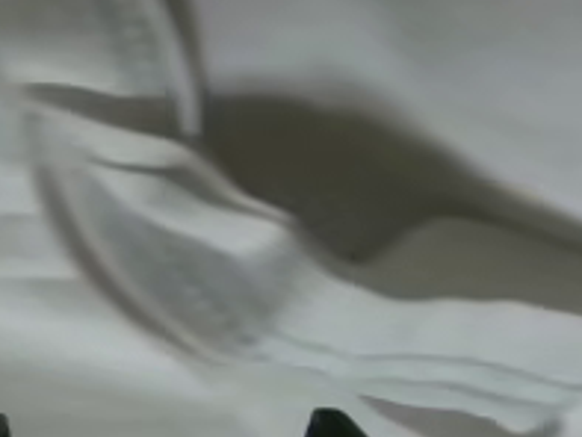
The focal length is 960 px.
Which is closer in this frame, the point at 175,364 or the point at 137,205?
the point at 137,205

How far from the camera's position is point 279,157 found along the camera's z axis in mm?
157

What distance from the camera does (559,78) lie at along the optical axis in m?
0.157

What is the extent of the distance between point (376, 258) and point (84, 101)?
55mm

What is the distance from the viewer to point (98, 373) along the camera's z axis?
187mm

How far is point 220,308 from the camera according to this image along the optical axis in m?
0.156

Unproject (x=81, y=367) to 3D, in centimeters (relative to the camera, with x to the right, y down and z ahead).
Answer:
(-4.1, 2.9, 18.7)

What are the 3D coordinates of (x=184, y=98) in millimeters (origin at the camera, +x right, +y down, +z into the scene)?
(-17, -18, 145)

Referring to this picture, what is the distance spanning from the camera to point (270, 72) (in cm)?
15.1

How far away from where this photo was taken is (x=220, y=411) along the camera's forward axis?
19.4 cm

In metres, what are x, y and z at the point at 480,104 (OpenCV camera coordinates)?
(0.030, -0.019, 0.158)

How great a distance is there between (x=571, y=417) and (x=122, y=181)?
0.099 meters

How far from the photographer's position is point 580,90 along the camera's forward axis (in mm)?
159

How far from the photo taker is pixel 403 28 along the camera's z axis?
0.498 ft

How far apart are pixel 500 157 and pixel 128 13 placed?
2.60 inches

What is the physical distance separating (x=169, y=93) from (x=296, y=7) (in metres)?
0.024

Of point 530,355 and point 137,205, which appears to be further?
point 530,355

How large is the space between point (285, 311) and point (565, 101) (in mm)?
56

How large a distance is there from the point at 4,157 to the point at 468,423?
0.101 m

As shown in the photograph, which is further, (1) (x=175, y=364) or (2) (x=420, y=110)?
(1) (x=175, y=364)

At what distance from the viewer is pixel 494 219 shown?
6.61 inches
